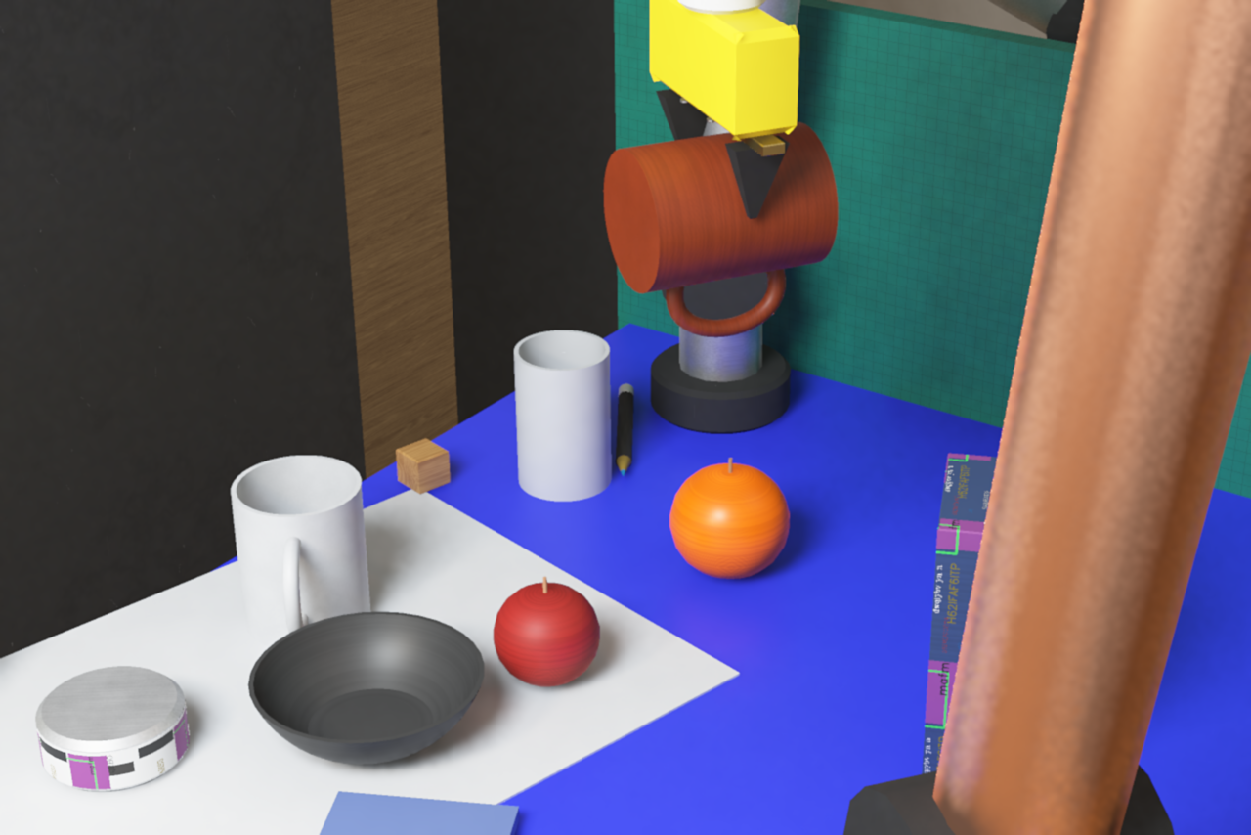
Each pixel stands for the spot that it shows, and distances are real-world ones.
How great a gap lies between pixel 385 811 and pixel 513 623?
150mm

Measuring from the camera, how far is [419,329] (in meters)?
3.849

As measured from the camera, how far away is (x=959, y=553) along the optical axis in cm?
115.4

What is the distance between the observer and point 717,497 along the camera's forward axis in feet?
4.546

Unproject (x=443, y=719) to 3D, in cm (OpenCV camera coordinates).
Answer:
(-10.3, 17.1, 121.0)

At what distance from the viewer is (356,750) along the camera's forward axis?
3.924ft

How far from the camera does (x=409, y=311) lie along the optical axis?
3923 millimetres

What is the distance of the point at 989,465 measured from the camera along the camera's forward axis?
1.214 metres

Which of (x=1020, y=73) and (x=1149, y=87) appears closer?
(x=1149, y=87)

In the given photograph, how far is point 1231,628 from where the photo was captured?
136.3 centimetres

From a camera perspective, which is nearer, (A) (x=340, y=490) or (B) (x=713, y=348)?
(A) (x=340, y=490)

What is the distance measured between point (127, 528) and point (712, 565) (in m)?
0.660

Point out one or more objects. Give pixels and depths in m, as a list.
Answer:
- bowl (366, 685): 1.301 m
- mug (563, 415): 1.489 m

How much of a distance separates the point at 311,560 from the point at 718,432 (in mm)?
398

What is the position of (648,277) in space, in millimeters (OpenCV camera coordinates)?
(12, -74, 1130)

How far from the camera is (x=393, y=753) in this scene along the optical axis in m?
1.207

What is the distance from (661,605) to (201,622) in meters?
0.297

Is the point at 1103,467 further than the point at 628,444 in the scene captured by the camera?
No
